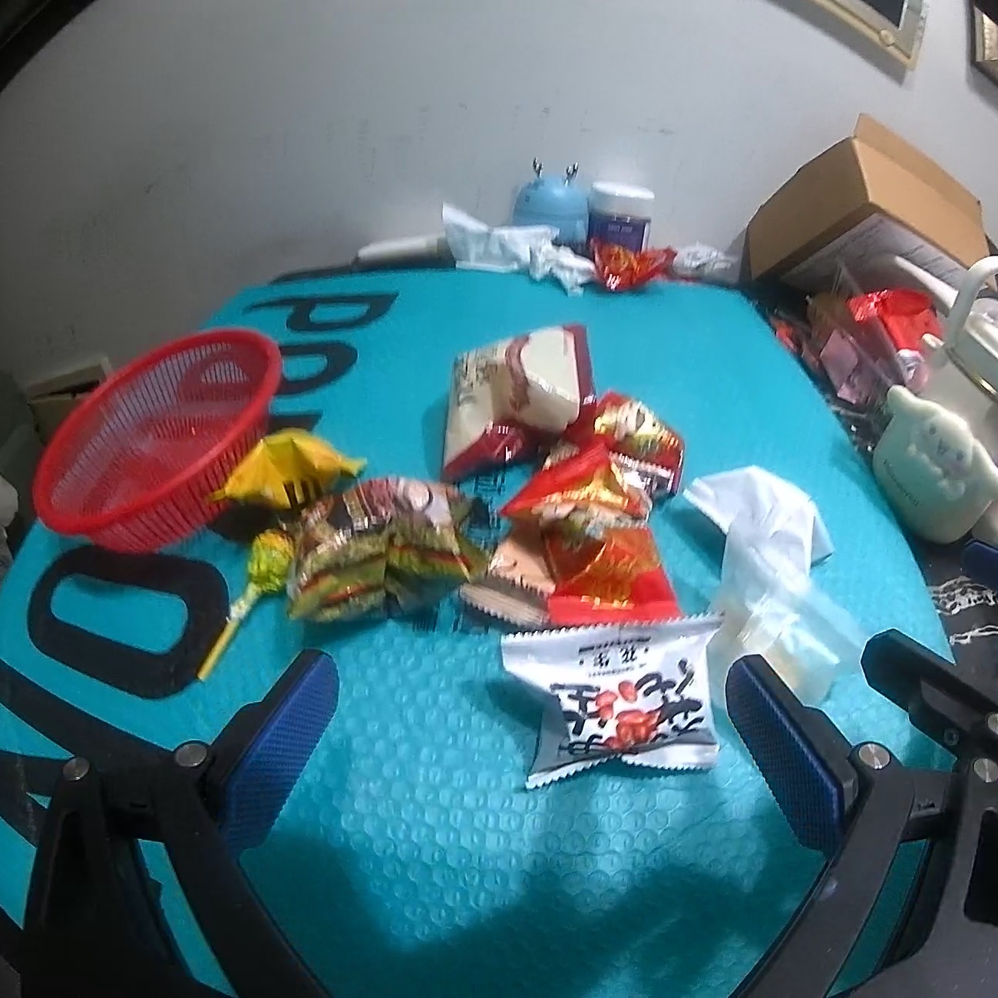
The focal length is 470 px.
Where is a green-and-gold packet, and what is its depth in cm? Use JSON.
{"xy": [377, 553], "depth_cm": 16.6}
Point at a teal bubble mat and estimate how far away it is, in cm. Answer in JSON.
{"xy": [454, 807], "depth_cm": 14.4}
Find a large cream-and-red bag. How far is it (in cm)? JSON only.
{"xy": [523, 391], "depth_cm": 23.0}
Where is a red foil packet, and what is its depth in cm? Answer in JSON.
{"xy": [607, 569], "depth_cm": 16.4}
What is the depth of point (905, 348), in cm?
28.7
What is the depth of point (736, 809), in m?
0.141
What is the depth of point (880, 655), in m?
0.099
